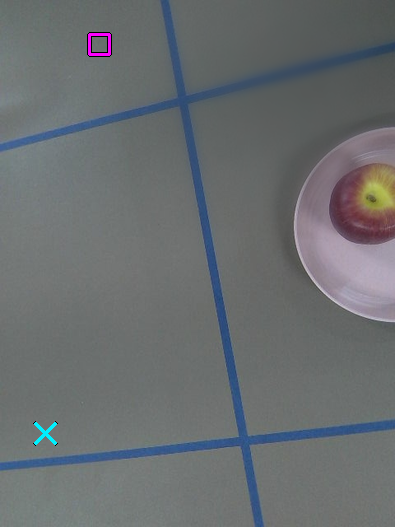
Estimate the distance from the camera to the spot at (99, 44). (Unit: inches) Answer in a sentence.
The camera is 18.7 inches from the spot at (99, 44).
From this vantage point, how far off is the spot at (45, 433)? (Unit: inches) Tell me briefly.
Maybe 18.7 inches.
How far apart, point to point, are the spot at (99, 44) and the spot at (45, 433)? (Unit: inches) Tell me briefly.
Approximately 19.3 inches.
